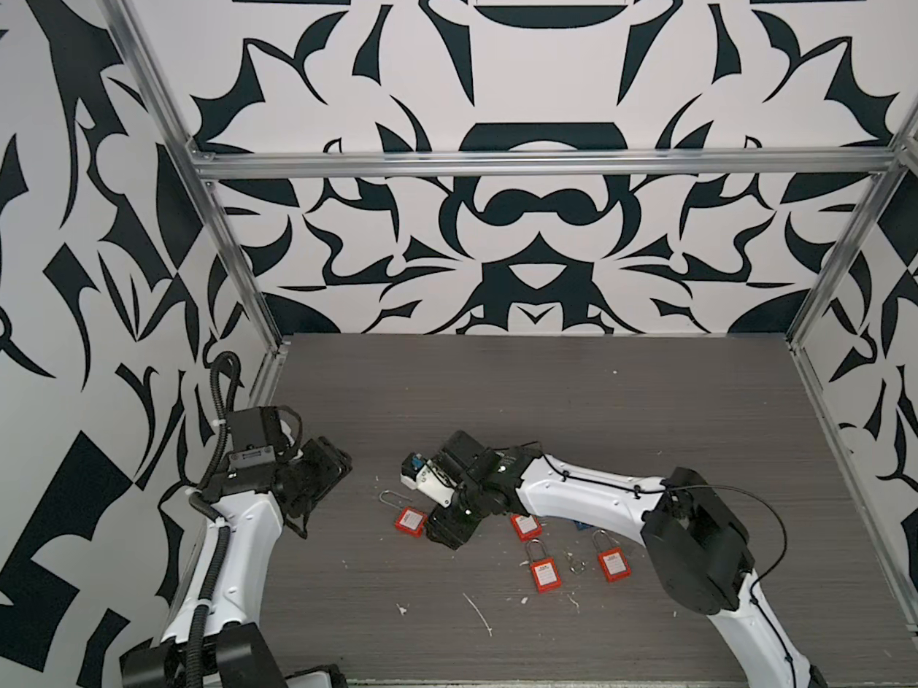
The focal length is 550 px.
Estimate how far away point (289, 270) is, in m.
1.148
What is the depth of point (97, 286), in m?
0.761
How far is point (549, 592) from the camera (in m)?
0.877
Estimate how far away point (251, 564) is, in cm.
50.3
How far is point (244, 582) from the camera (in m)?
0.478
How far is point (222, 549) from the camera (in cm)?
50.4
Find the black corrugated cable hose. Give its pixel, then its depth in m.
(200, 502), 0.601 m
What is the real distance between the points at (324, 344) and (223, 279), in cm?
24.1
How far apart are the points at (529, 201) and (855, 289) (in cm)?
66.6
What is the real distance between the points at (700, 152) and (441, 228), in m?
0.498
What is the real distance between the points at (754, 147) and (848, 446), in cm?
61.3
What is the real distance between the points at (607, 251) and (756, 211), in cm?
28.7
